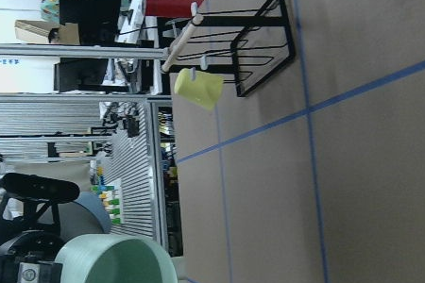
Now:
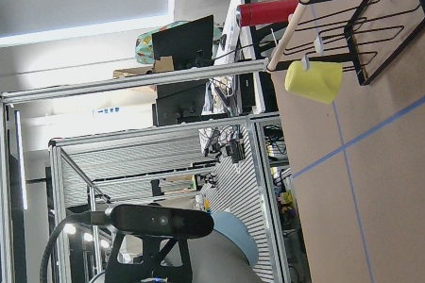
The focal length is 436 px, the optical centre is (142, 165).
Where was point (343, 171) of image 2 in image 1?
[216, 165]
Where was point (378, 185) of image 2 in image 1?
[241, 183]
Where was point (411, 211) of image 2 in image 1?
[261, 209]
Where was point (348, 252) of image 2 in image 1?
[212, 234]
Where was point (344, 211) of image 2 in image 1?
[213, 199]
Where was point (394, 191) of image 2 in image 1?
[251, 190]
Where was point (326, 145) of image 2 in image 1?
[206, 140]
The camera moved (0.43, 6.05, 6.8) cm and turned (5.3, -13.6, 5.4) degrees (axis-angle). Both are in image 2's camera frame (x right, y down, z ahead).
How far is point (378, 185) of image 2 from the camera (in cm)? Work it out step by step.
In image 1: (241, 183)
Lens distortion: small
With the camera's turn undone = (241, 183) rotated by (-5.3, 13.6, -5.4) degrees = (363, 212)
Shift in y = 212 − 185 = 27 px
Pixels from centre = 212 − 165 = 47 px
Depth = (focal length × move down − pixels from centre × move ahead) ÷ shift = (436 × 6.05 − 47 × 6.8) ÷ 27 = (2637.8 − 319.6) ÷ 27 = 2318.2 ÷ 27 = 85.9 cm
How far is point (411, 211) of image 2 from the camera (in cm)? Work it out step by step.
In image 1: (261, 209)
Lens distortion: small
With the camera's turn undone = (261, 209) rotated by (-5.3, 13.6, -5.4) degrees = (391, 239)
Shift in y = 239 − 211 = 28 px
Pixels from centre = 239 − 165 = 74 px
Depth = (focal length × move down − pixels from centre × move ahead) ÷ shift = (436 × 6.05 − 74 × 6.8) ÷ 28 = (2637.8 − 503.2) ÷ 28 = 2134.6 ÷ 28 = 76.2 cm
